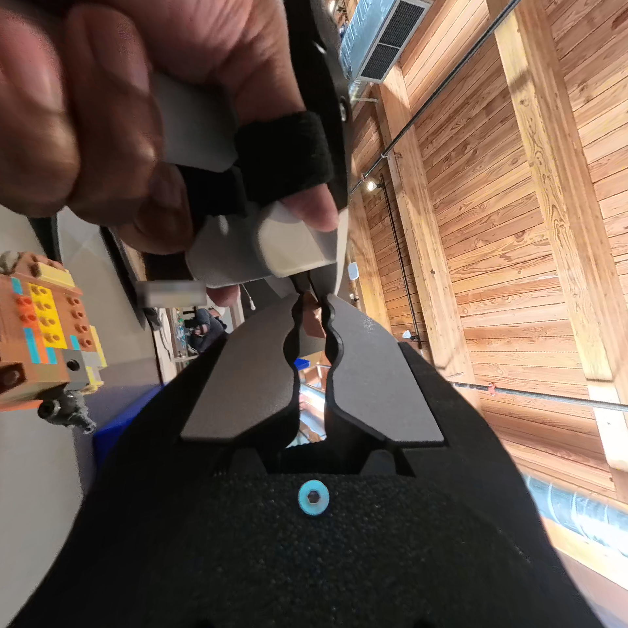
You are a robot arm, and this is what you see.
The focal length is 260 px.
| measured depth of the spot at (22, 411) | 0.135 m |
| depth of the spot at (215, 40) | 0.069 m |
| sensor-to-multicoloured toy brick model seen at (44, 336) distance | 0.112 m |
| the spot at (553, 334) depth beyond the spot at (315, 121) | 2.039 m |
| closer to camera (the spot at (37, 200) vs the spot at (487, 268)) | The spot at (37, 200) |
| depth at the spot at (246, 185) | 0.094 m |
